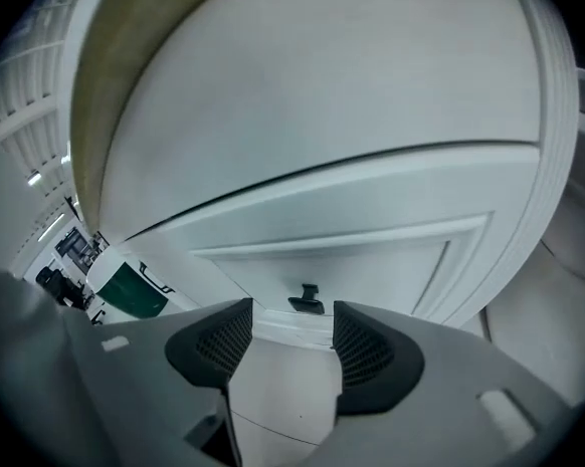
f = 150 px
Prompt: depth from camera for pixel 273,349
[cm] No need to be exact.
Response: approximately 51 cm

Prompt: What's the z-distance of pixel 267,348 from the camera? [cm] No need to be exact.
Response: approximately 52 cm

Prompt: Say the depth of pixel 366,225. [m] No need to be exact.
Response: approximately 0.08 m

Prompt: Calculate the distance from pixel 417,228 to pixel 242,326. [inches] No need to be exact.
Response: approximately 5 in

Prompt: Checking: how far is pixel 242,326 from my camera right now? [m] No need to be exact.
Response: approximately 0.08 m

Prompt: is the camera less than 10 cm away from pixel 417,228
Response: yes

